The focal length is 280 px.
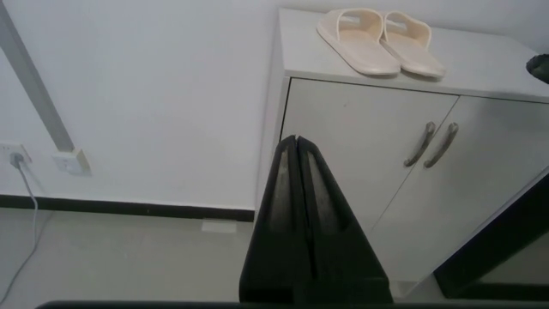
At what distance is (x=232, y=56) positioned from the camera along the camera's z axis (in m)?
0.567

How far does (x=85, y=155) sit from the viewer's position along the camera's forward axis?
721mm

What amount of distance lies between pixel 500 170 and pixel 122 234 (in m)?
0.939

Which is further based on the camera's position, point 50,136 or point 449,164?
point 50,136

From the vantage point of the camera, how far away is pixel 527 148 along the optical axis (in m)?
0.447

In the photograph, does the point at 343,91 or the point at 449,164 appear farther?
the point at 449,164

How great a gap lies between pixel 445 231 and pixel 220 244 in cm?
60.5

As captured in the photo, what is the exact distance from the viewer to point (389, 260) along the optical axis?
0.658 m

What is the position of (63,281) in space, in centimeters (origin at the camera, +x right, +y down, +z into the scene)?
(-55.9, 32.9, 73.5)

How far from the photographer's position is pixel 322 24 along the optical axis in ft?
1.320

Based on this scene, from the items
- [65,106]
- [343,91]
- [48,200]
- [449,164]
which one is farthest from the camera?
[48,200]

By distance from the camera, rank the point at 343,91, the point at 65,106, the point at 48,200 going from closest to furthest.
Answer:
1. the point at 343,91
2. the point at 65,106
3. the point at 48,200

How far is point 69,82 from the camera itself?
595 mm

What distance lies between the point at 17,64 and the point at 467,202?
0.922 metres

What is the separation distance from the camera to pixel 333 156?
1.400ft

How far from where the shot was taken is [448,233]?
0.586m

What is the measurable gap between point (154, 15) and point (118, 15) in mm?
67

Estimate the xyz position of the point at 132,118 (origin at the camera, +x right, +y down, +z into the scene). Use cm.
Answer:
(-33.1, -9.2, 65.4)

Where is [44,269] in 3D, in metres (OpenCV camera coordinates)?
(-0.618, 0.304, 0.746)

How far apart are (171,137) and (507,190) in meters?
0.711

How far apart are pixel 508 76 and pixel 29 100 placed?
2.992ft

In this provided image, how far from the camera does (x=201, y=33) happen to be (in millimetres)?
543

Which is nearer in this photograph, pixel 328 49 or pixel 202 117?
pixel 328 49
